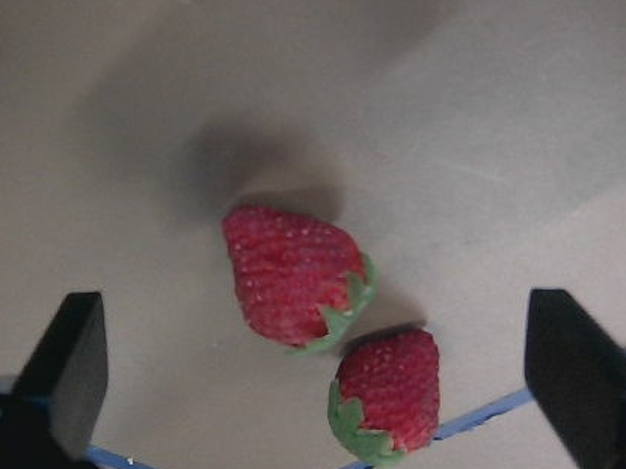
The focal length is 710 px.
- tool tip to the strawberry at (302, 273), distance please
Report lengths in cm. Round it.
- 2 centimetres.
